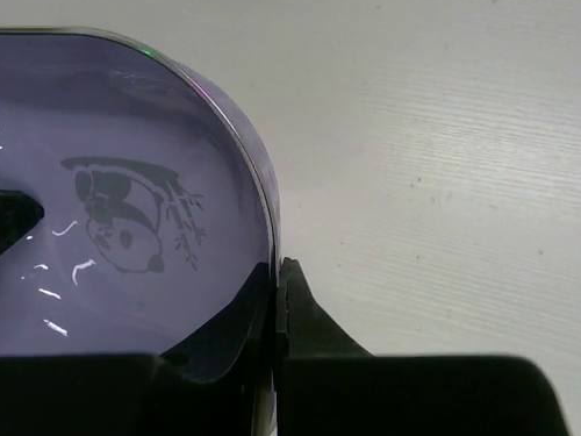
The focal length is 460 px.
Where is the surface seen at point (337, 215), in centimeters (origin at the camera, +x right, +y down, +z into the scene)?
(3.7, -0.2, 35.8)

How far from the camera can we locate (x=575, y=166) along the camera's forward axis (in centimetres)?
32.3

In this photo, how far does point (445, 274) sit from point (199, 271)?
0.745 feet

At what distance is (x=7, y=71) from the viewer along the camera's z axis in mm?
157

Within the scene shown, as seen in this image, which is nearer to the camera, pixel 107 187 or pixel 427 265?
pixel 107 187

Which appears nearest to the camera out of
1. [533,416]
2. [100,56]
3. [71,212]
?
[533,416]

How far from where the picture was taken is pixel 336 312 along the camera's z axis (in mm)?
359

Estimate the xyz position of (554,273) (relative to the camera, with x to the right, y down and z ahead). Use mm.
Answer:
(190, 40, 326)

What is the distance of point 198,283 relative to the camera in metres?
0.174

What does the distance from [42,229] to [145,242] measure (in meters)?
0.045

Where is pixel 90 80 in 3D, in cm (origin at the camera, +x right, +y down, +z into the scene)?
(-6.8, -4.7, 15.6)

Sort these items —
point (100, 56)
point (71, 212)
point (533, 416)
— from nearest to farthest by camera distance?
point (533, 416)
point (100, 56)
point (71, 212)

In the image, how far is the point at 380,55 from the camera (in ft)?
1.153

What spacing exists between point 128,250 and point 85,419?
0.154 meters

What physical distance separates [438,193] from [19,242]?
0.272 metres

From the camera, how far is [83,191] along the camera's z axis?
0.569 ft

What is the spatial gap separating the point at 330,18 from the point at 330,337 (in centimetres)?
33.0

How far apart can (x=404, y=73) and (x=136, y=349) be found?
0.274 metres

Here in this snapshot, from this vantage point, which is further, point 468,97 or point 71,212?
point 468,97

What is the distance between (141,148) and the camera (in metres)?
0.163

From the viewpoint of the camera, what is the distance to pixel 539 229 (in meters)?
0.328

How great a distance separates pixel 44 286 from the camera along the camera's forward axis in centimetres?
18.7

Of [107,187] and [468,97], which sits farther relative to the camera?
[468,97]
